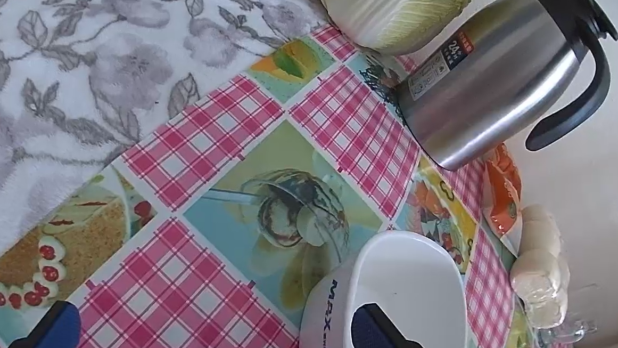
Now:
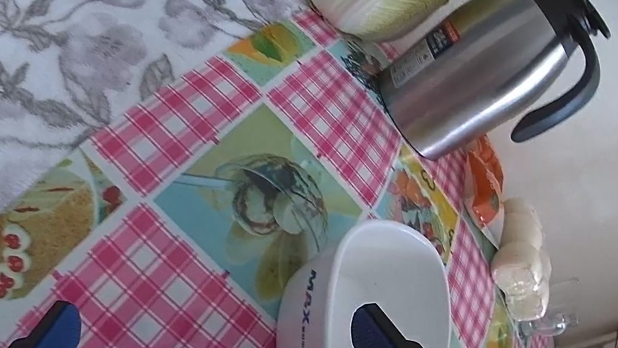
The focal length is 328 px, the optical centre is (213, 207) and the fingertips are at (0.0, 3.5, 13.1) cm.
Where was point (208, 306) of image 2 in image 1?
[235, 315]
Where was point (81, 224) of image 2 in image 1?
[114, 237]
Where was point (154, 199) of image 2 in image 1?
[183, 213]
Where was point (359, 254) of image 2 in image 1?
[377, 264]
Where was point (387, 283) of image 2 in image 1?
[405, 292]
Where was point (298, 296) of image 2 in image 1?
[320, 305]
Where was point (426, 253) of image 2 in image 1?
[442, 262]
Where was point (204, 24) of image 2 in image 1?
[227, 42]
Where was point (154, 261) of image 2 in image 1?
[183, 272]
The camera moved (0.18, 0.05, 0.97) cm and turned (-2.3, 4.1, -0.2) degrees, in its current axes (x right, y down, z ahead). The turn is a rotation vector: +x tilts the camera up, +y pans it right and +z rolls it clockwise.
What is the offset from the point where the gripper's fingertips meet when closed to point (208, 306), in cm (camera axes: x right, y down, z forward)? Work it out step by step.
Same point in image 1: (235, 315)
Lens distortion: small
Corrected for the turn = (235, 315) rotated by (2.3, -4.1, 0.2) degrees = (211, 300)
Parallax in y = 300 - 306 = -6 px, too small to triangulate
Depth by eye ≈ 17.2 cm
Right of the camera ≈ -0.2 cm
Down from the camera ≈ 5.4 cm
Offset = (right, down, depth) - fingertips = (-0.2, 5.4, 17.2) - (0.0, 3.5, 13.1) = (-0.2, 1.9, 4.1) cm
Between the fingers? no
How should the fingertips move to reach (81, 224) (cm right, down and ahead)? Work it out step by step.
Same point in image 1: (114, 237)
Lens distortion: small
Corrected for the turn = (114, 237) rotated by (2.3, -4.1, 0.2) degrees = (88, 224)
Parallax in x = 88 - 81 = 7 px, too small to triangulate
Depth by eye ≈ 16.1 cm
Right of the camera ≈ -6.9 cm
Down from the camera ≈ 0.9 cm
Offset = (right, down, depth) - fingertips = (-6.9, 0.9, 16.1) - (0.0, 3.5, 13.1) = (-6.9, -2.6, 3.0) cm
Between the fingers? no
